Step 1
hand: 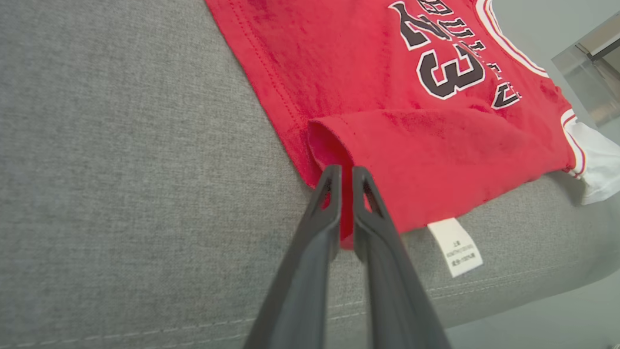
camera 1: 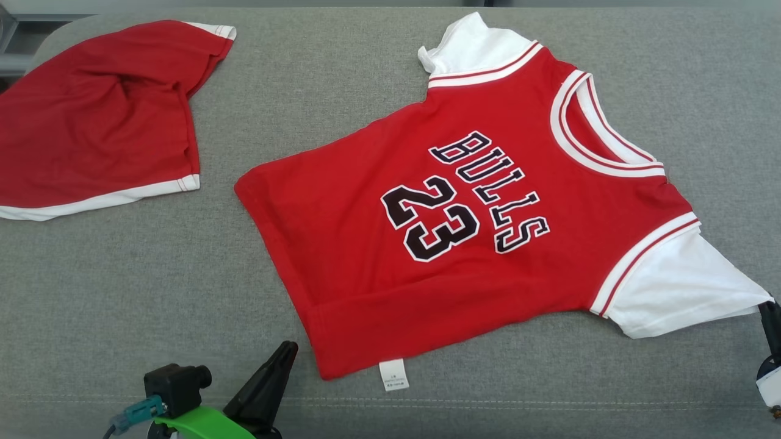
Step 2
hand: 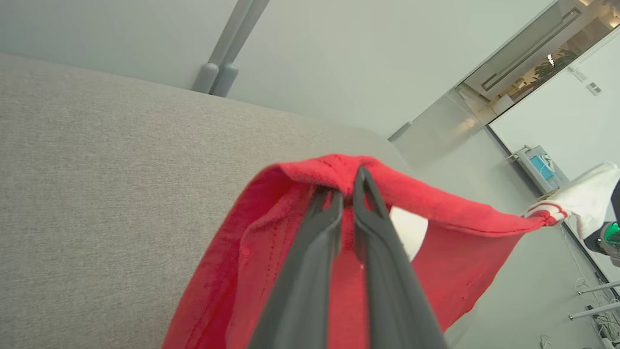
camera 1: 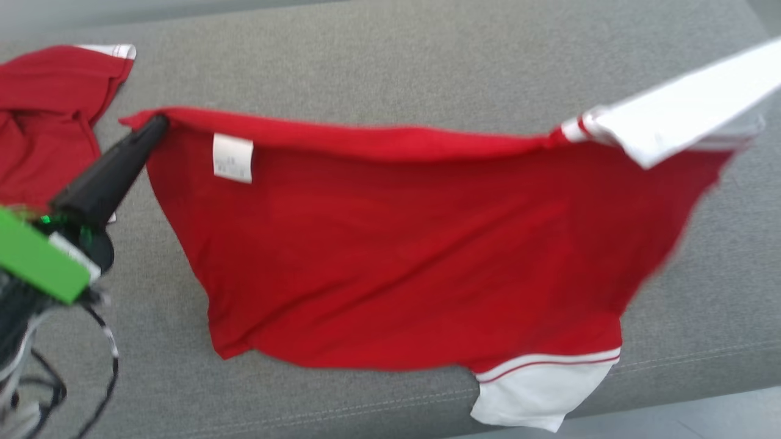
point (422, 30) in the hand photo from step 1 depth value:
22.7 centimetres
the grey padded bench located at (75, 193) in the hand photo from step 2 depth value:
26.0 centimetres
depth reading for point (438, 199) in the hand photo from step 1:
16.8 centimetres
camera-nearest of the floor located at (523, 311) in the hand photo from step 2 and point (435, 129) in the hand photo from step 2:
the floor located at (523, 311) in the hand photo from step 2
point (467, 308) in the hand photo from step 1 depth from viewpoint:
19.5 centimetres
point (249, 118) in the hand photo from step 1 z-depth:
14.4 centimetres
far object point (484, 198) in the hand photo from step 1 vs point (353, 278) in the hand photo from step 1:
point (484, 198) in the hand photo from step 1
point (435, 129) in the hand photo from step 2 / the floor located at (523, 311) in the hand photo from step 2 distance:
160.5 centimetres
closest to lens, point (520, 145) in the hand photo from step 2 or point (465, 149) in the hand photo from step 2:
point (465, 149) in the hand photo from step 2
